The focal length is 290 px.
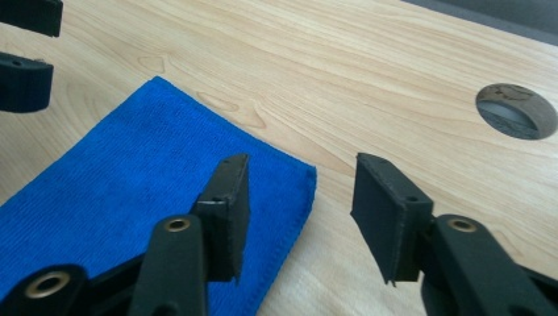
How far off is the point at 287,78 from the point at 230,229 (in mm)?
165

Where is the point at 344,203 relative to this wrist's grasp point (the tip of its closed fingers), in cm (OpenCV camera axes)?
(2.8, 1.9, 5.0)

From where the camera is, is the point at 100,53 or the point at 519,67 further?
the point at 100,53

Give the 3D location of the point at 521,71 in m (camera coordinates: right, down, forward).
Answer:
(0.181, -0.064, 0.211)

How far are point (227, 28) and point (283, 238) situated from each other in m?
0.19

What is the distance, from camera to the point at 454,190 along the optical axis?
0.16 meters

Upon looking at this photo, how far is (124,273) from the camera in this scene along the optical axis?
0.06 metres

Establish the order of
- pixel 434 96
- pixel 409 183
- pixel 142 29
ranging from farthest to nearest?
1. pixel 142 29
2. pixel 434 96
3. pixel 409 183

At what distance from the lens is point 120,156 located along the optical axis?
175 mm

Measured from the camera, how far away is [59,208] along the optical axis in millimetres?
159

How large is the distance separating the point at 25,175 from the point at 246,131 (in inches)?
5.62

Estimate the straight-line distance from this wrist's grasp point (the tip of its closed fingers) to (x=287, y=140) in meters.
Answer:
0.08

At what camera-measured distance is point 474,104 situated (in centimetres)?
19.6

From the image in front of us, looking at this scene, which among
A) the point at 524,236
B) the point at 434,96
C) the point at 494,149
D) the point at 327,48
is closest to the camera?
the point at 524,236

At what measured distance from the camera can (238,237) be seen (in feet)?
0.27

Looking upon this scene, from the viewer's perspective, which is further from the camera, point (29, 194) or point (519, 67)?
point (519, 67)

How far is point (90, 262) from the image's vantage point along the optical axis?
138mm

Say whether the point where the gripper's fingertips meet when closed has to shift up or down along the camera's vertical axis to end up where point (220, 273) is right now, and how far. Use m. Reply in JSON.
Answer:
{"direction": "down", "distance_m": 0.024}

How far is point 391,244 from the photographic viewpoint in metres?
0.08

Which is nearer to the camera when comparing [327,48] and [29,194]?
[29,194]

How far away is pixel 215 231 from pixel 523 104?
0.750 ft

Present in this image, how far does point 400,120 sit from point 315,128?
58 millimetres

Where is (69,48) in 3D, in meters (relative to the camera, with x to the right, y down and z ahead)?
(-0.182, -0.095, 0.246)

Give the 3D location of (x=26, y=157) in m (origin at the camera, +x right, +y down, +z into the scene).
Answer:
(-0.166, 0.000, 0.188)

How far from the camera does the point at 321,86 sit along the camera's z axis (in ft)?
0.69

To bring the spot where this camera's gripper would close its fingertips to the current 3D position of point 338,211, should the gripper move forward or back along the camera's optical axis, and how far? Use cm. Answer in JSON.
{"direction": "forward", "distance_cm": 4.8}

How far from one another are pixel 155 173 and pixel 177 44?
0.420ft
